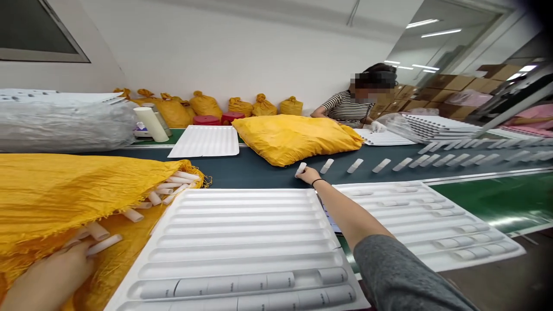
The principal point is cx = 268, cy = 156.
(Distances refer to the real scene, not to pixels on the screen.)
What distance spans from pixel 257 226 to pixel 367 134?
118.1 cm

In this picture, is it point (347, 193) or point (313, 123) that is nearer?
point (347, 193)

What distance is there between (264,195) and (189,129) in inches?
29.12

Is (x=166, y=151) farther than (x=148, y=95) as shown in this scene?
No

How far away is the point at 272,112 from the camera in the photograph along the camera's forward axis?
2185 mm

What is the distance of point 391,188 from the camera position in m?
0.535

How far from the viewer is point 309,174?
0.492 meters

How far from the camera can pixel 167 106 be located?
1.569 meters

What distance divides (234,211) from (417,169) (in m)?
1.017

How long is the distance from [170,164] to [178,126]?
1.565 meters

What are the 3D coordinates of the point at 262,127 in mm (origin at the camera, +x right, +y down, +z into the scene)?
(-26, -181, 636)

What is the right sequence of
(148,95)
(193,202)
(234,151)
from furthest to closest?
(148,95) → (234,151) → (193,202)

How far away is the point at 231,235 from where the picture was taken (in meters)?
0.336

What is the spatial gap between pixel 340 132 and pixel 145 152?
40.34 inches

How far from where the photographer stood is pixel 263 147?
0.610 metres

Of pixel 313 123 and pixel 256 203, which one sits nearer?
pixel 256 203

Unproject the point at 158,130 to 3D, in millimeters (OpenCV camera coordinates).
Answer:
(-554, -175, 685)

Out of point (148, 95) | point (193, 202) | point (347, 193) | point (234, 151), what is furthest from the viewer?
point (148, 95)

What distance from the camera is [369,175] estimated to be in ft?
2.173

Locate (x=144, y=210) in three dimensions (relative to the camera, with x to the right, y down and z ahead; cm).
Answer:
(-35.7, 20.9, 39.1)

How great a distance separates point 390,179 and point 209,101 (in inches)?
90.79

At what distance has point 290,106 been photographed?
6.853ft

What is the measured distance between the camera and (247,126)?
682 millimetres
